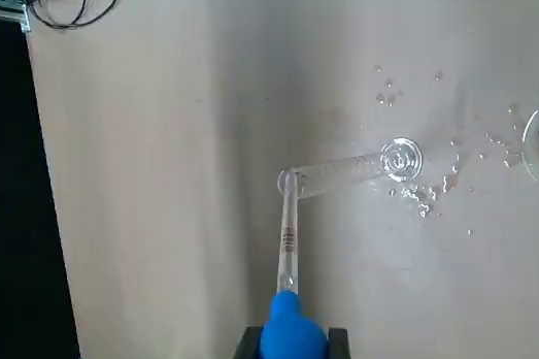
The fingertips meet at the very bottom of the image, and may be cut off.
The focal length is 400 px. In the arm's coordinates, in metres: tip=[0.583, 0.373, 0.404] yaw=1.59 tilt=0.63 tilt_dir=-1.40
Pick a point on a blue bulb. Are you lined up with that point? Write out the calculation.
Blue bulb: at (292, 353)
Going straight down, the gripper lands at: (512, 195)
Error right in the image ≈ 0.013 m, after correcting for the viewing angle (in raw pixels, the point is left of the landing spot)
Error up in the image ≈ 0.012 m, after correcting for the viewing angle (in raw pixels, the point is below the landing spot)
Image right, in the arm's axes = (cos(yaw), sin(yaw)) = (cos(1.59), sin(1.59)) = (-0.019, 1.000)
Image up, in the arm's axes = (-sin(yaw), cos(yaw)) = (-1.000, -0.019)
Move = error right × image right + error up × image up = 0.013 × (-0.019, 1.000) + 0.012 × (-1.000, -0.019) = (-0.012, 0.013) m
New position = tip + move = (0.583, 0.373) + (-0.012, 0.013) = (0.571, 0.386) m
Distance to move = √((-0.012)² + 0.013²) = 0.018 m
Lined up (within 0.02 m)? 0.018 < 0.02, so yes
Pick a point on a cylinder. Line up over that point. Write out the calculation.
Cylinder: at (340, 169)
Going straight down, the gripper lands at: (512, 195)
Error right in the image ≈ -0.135 m
Error up in the image ≈ 0.039 m
Image right, in the arm's axes = (cos(yaw), sin(yaw)) = (cos(1.59), sin(1.59)) = (-0.019, 1.000)
Image up, in the arm's axes = (-sin(yaw), cos(yaw)) = (-1.000, -0.019)
Move = error right × image right + error up × image up = -0.135 × (-0.019, 1.000) + 0.039 × (-1.000, -0.019) = (-0.036, -0.136) m
New position = tip + move = (0.583, 0.373) + (-0.036, -0.136) = (0.547, 0.237) m
Distance to move = √((-0.036)² + (-0.136)²) = 0.141 m
Lined up before the move (within 0.02 m)? 0.141 ≥ 0.02, so no
